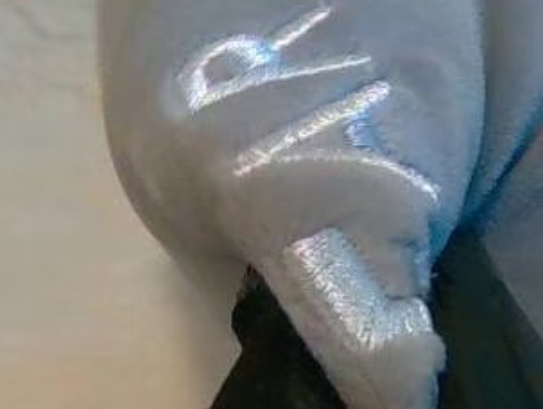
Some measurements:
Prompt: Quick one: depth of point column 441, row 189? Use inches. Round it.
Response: About 3 inches.

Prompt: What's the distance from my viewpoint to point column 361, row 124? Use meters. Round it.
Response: Roughly 0.08 meters from the viewpoint.

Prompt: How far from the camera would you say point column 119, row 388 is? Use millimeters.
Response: About 359 millimeters.

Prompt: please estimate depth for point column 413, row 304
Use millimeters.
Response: Estimated at 63 millimeters.

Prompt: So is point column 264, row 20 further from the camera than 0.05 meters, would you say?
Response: yes

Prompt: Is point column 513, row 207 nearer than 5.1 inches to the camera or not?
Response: yes

